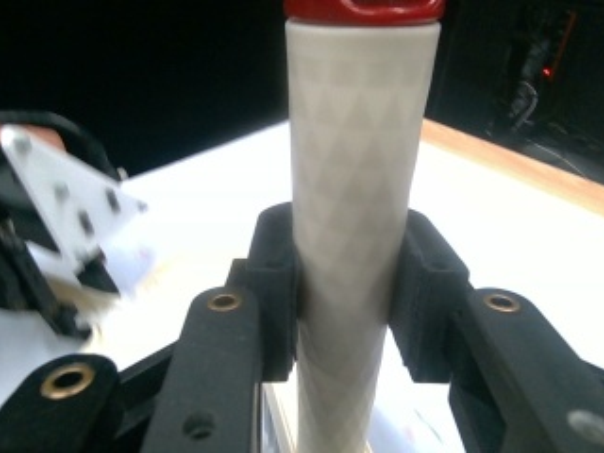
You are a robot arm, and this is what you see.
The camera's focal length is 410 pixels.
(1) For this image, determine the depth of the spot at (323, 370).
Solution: around 3.8 in
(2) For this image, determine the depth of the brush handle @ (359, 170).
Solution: around 2.7 in
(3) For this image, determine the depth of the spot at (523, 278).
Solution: around 13.0 in
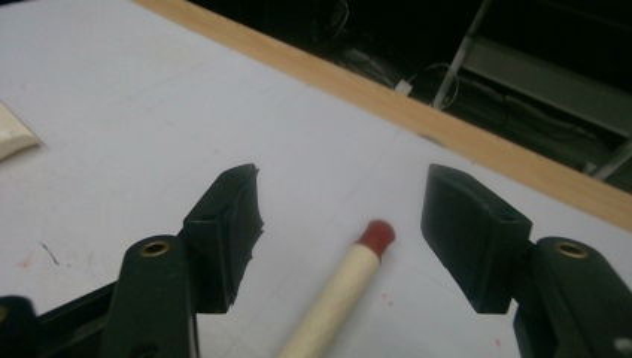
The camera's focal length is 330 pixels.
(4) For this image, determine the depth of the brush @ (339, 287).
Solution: around 7.8 in
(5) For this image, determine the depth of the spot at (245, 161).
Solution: around 11.2 in
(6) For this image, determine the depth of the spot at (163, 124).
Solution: around 11.9 in
